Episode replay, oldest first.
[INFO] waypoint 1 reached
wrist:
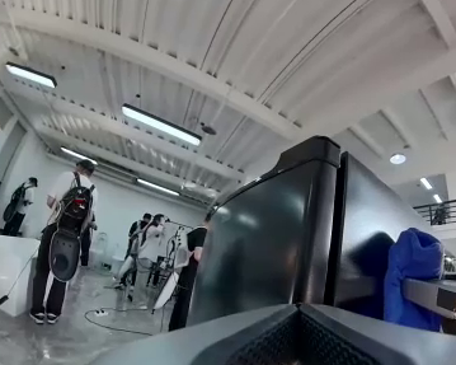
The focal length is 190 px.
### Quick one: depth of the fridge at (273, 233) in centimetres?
19.3 cm

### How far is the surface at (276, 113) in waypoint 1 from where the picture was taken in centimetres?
240.0 cm

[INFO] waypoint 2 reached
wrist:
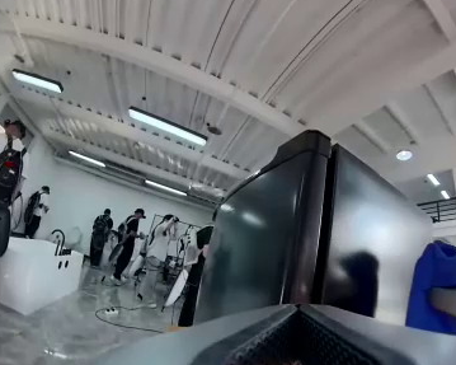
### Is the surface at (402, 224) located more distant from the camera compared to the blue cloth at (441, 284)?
yes

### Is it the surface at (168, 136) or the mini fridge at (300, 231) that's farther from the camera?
the surface at (168, 136)

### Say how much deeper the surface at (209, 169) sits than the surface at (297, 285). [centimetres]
447.7 cm

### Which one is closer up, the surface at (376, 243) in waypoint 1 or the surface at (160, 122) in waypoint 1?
the surface at (376, 243) in waypoint 1

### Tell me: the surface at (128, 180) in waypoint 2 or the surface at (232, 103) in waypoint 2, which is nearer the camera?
the surface at (232, 103) in waypoint 2

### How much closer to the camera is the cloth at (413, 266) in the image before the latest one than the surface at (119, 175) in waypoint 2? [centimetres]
499.6 cm

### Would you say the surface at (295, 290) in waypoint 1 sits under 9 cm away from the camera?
no

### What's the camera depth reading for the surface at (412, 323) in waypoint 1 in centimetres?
10.9 cm

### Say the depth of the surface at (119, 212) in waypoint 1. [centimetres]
493.2 cm

